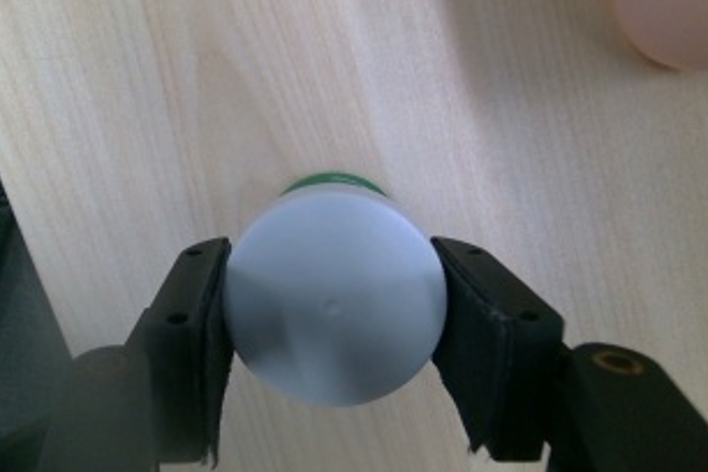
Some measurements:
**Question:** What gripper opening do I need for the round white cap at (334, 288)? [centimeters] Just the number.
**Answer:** 3.8

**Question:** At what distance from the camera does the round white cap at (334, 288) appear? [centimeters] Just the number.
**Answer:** 8.6

